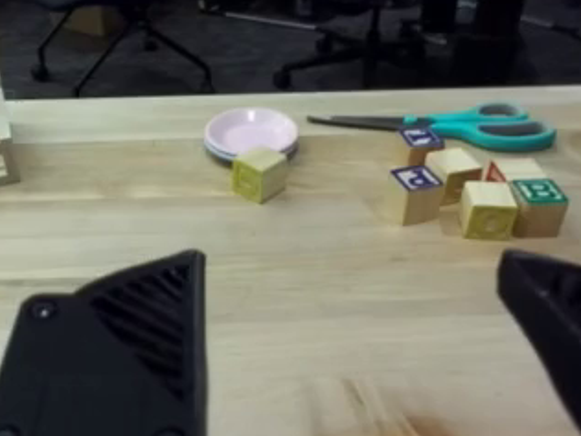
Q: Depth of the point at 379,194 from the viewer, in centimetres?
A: 53.6 cm
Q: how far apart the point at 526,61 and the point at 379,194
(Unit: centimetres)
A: 260.8 cm
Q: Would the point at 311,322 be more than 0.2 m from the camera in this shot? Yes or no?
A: Yes
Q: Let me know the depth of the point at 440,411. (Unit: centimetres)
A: 37.1 cm
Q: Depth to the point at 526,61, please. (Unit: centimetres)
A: 290.4 cm
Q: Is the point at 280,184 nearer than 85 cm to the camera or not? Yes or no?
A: Yes
